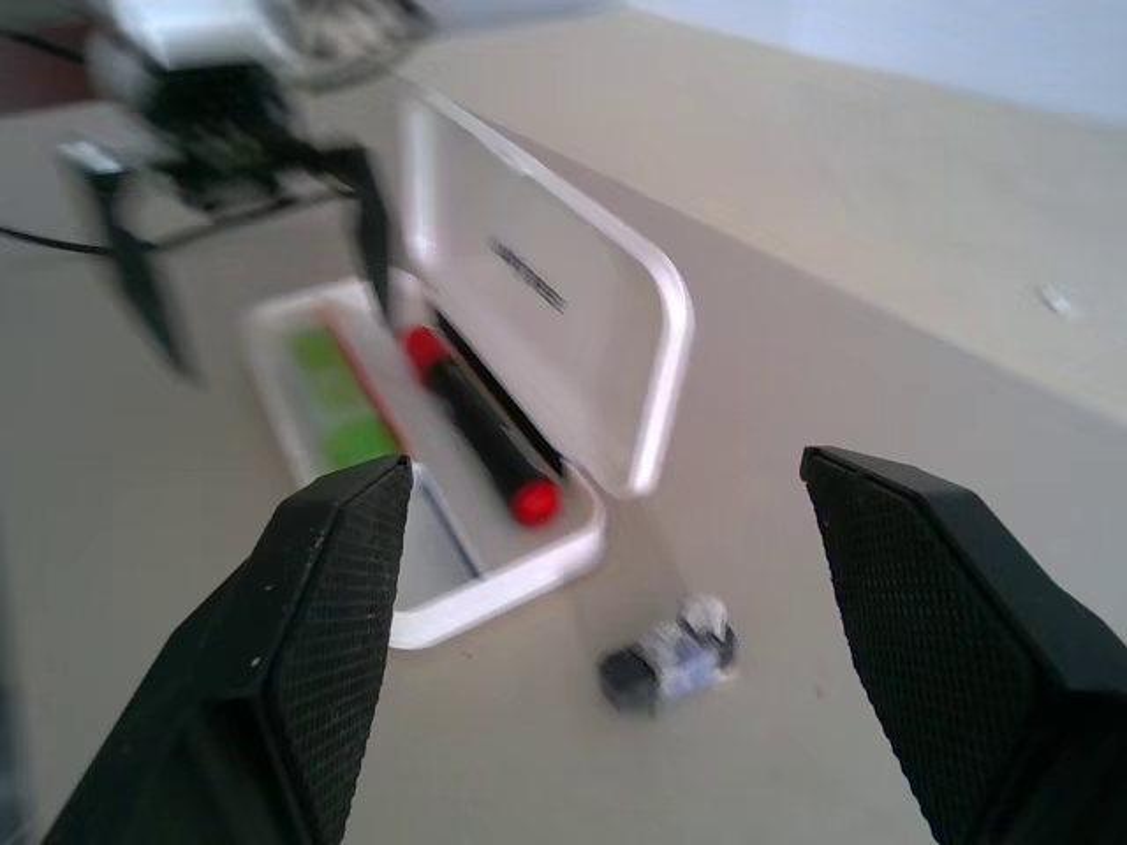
A ruler laid along the block at (x=668, y=662) would read about 0.040 m.
The distance between the lens and the block at (x=668, y=662) is 0.190 m.
The span of the block at (x=668, y=662) from edge to edge is 0.021 m.
